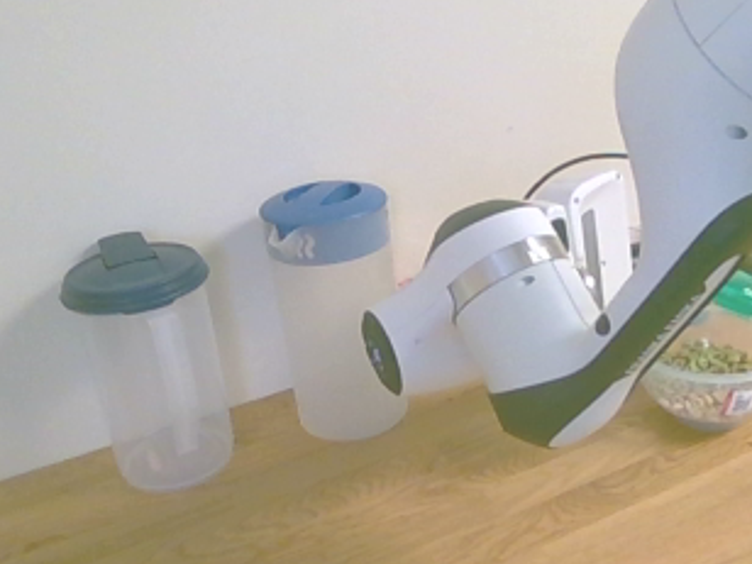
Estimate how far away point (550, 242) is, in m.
0.68
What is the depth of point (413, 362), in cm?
70.6
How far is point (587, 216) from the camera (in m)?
0.82
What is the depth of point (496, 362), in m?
0.66
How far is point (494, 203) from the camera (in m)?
0.69
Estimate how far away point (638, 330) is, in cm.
58.0
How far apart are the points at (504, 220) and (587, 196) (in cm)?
15.9
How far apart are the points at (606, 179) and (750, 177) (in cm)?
30.5
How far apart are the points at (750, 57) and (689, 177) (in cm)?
7.7
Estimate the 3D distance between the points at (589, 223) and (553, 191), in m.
0.04
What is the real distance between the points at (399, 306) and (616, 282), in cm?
22.8
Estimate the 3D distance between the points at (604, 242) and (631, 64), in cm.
32.5
